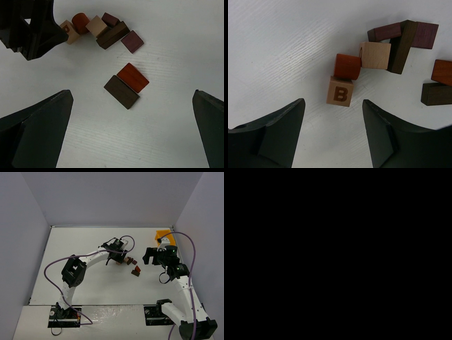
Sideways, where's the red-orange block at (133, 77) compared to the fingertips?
Compared with the fingertips, the red-orange block at (133, 77) sits off to the side by 0.003 m to the right.
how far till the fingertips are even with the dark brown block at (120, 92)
Along where the gripper points, the separation between its tips and the dark brown block at (120, 92) is 0.115 m.
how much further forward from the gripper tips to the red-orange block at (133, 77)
In the pointing direction, the distance still to close between the jaws and the red-orange block at (133, 77) is 0.129 m.
